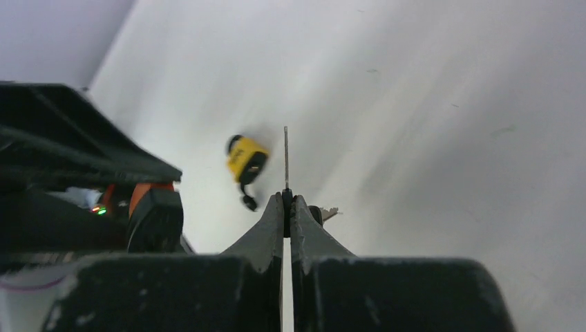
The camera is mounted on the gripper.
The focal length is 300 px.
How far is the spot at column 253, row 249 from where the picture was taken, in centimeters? Around 8.1 cm.
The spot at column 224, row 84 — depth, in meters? Its depth is about 0.438 m.
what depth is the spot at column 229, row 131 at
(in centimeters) It's about 41.1 cm away.
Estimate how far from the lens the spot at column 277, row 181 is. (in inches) Its depth is about 13.8 in.
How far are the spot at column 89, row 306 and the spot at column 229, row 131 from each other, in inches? Roughly 15.4 in.
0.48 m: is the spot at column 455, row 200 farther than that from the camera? No
